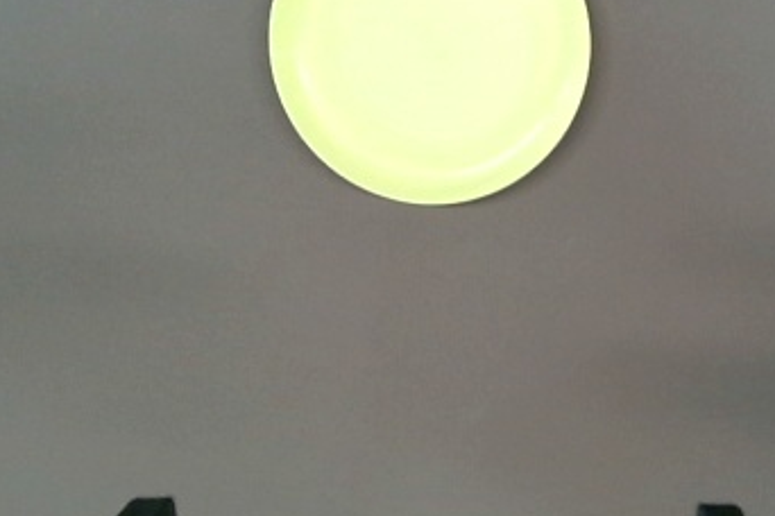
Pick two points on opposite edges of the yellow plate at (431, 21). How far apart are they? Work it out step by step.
Actual size ≈ 18.5 cm
Edge pixels: (270, 40), (590, 40)
Size in pixels = 590 − 270 = 320 px
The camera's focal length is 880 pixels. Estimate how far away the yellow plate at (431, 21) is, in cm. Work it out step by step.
Depth = focal length × actual size ÷ size in pixels = 880 × 18.5 ÷ 320 = 50.9 cm
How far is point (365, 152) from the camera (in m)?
0.531
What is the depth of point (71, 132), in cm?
54.2
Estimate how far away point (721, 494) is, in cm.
56.8
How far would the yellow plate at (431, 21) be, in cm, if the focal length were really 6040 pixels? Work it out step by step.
Depth = focal length × actual size ÷ size in pixels = 6040 × 18.5 ÷ 320 = 349.2 cm
